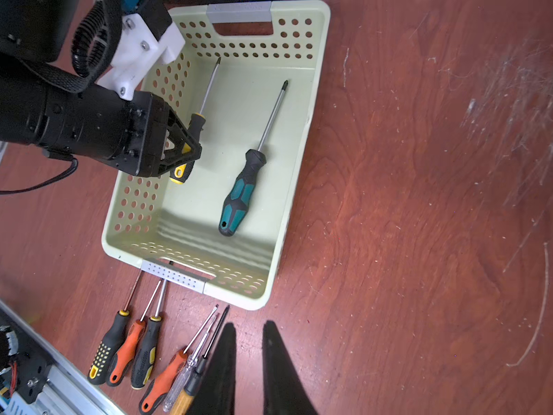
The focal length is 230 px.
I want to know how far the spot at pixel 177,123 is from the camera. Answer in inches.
8.9 inches

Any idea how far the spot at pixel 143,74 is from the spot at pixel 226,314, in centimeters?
27.1 centimeters

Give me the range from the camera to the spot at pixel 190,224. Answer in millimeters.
324 millimeters

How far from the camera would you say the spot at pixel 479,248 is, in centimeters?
26.4 centimeters

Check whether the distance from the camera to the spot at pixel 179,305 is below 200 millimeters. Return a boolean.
False

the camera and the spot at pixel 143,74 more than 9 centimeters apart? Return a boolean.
True

